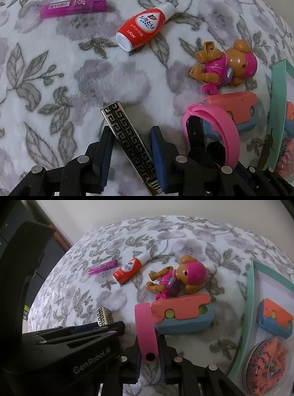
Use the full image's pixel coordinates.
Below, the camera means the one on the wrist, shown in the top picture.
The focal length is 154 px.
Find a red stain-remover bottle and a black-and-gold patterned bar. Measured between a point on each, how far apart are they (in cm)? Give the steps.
Red stain-remover bottle: at (143, 27), depth ~ 13.2 cm
Black-and-gold patterned bar: at (129, 148), depth ~ 11.2 cm
Gap across the image ~ 10.3 cm
Depth gap = 13.2 - 11.2 = 2.0 cm
Distance = sqrt(gap across the image**2 + depth gap**2) = sqrt(10.3**2 + 2.0**2) = 10.5 cm
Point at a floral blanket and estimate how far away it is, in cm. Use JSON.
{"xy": [31, 75], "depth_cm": 13.3}
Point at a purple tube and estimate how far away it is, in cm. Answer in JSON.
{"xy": [73, 7], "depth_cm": 14.5}
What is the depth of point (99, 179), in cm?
7.0
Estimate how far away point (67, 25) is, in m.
0.15
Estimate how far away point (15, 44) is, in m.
0.14
